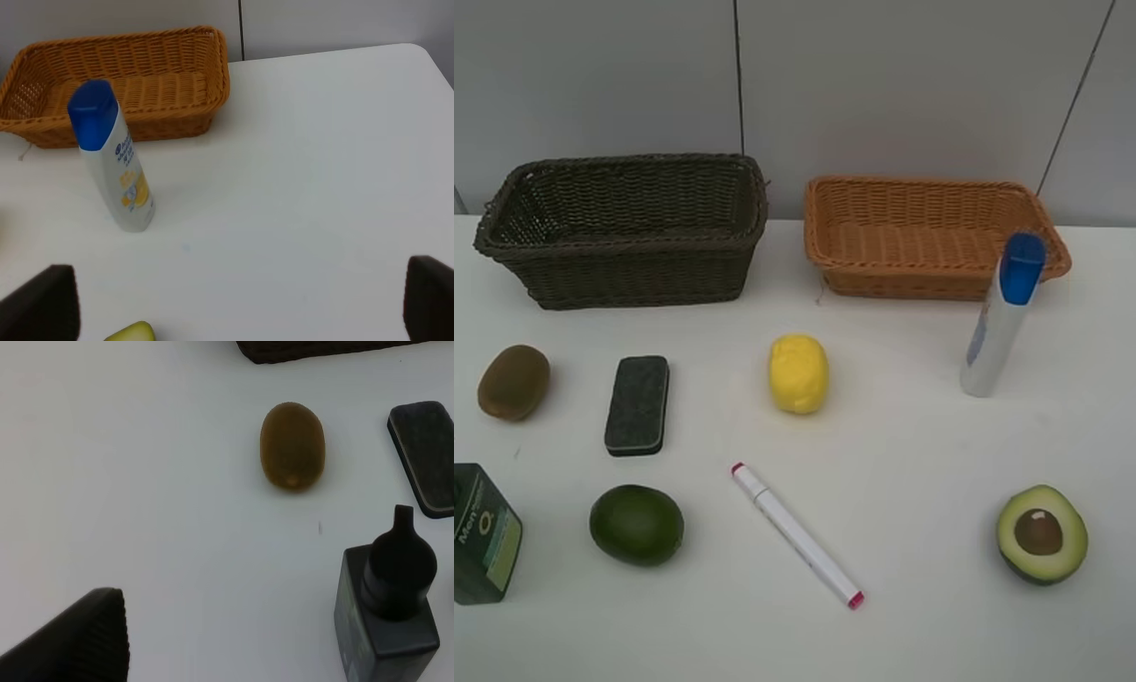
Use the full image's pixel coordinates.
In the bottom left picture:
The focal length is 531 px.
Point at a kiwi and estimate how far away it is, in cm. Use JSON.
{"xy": [291, 445], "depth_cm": 42.6}
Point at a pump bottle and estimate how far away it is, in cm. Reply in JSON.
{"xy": [391, 607], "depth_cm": 26.7}
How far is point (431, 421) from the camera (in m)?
0.469
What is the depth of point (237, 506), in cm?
43.5
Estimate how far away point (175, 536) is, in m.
0.421
